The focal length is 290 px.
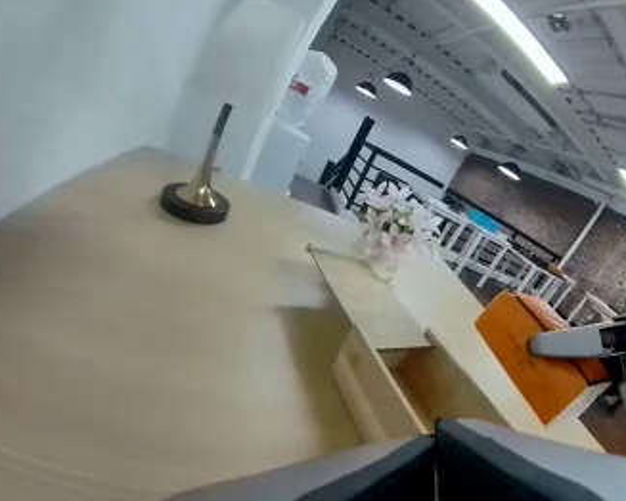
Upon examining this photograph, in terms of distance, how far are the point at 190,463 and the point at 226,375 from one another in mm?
99

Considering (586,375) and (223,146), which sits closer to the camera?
(586,375)

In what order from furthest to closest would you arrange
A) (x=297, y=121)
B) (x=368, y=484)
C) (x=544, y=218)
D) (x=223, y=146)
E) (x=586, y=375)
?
(x=544, y=218) > (x=297, y=121) > (x=223, y=146) > (x=586, y=375) > (x=368, y=484)

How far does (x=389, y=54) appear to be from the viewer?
4656 mm

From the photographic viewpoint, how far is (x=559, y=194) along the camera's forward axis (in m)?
3.58

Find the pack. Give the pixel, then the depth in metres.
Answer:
(525, 354), 0.231 metres

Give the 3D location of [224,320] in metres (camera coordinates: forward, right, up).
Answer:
(0.370, -0.111, -0.083)

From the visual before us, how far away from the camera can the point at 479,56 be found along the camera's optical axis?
3.14 metres

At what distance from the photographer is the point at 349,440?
0.845 ft

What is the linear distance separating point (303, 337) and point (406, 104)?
5.52 metres

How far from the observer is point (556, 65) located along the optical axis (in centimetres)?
152.8

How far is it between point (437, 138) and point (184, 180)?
5315 millimetres

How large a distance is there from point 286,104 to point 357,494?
1.87 meters

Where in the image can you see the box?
[395,373]

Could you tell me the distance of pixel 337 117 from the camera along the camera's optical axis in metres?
5.12

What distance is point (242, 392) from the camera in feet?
0.93

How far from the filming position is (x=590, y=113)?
92.16 inches

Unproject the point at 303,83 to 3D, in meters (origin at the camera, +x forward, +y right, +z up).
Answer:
(1.630, -0.106, 0.948)

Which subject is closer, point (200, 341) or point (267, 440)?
point (267, 440)
